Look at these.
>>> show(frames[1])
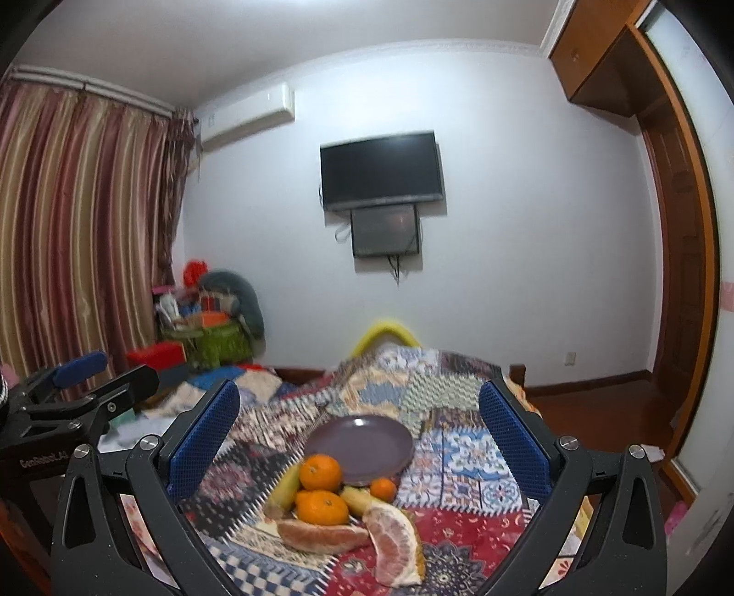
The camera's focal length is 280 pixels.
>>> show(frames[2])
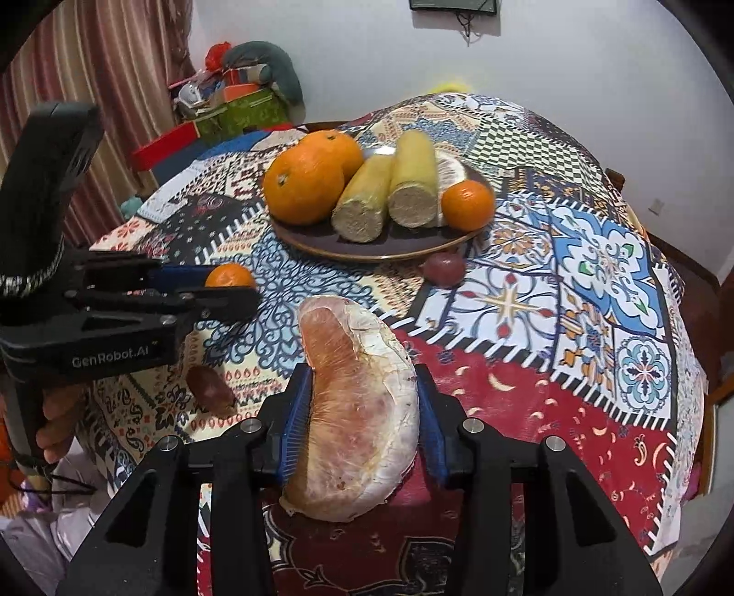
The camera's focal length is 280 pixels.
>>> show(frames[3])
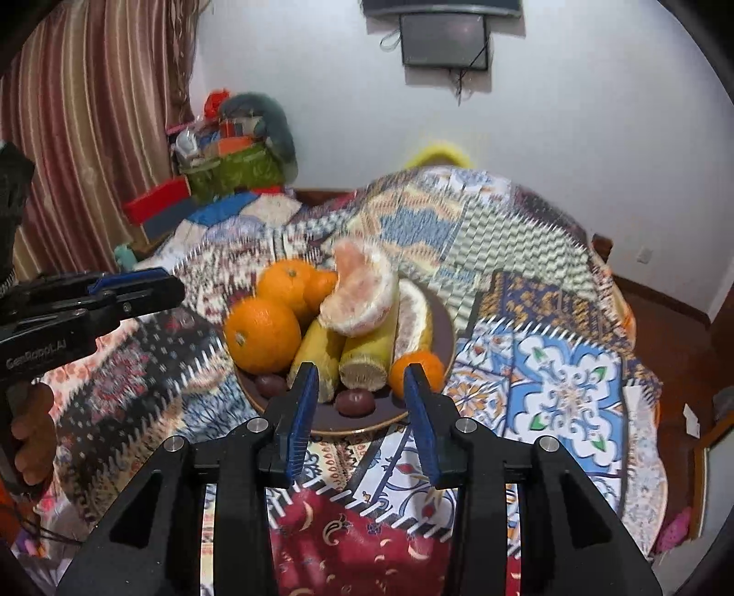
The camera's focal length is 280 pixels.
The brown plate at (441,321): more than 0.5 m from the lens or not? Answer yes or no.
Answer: No.
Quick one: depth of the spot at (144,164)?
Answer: The spot at (144,164) sits about 1.20 m away.
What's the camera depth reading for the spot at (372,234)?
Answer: Roughly 0.44 m.
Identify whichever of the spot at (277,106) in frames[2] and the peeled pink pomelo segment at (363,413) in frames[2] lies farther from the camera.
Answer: I'd go with the spot at (277,106) in frames[2].
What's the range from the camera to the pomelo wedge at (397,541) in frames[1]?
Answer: Roughly 0.23 m from the viewpoint.
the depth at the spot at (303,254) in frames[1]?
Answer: Around 1.81 m.
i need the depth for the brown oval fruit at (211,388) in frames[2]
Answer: About 0.12 m from the camera.
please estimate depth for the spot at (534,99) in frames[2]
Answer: 0.86 m or so.
